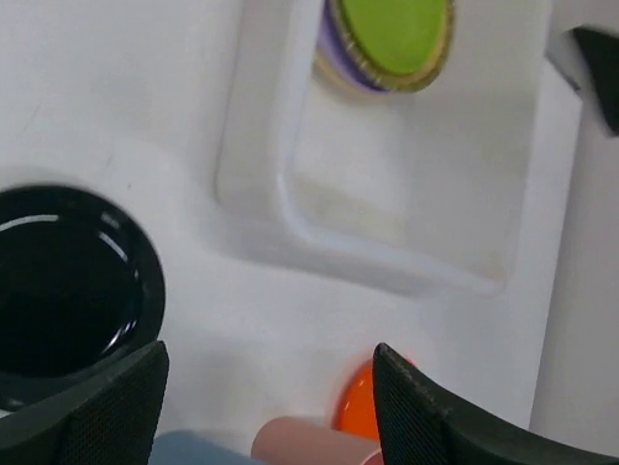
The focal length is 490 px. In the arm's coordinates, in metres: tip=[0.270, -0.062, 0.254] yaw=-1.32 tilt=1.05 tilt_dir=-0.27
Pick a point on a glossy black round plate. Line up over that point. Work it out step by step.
Glossy black round plate: pixel (41, 296)
Spot straight below the gripper: (54, 310)
Offset right in the picture ≈ -0.008 m
Offset up in the picture ≈ 0.009 m
Picture right, in the arm's axes = (cos(yaw), sin(yaw)) = (cos(-1.32), sin(-1.32)) = (0.248, -0.969)
Picture up, in the arm's axes = (-sin(yaw), cos(yaw)) = (0.969, 0.248)
Move = offset right × picture right + offset up × picture up = -0.008 × (0.248, -0.969) + 0.009 × (0.969, 0.248) = (0.007, 0.010) m
Target = tip + move = (0.270, -0.062) + (0.007, 0.010) = (0.277, -0.052) m
Length of the move = √(0.007² + 0.010²) = 0.012 m
Lined up already (within 0.02 m)? 0.012 < 0.02, so yes
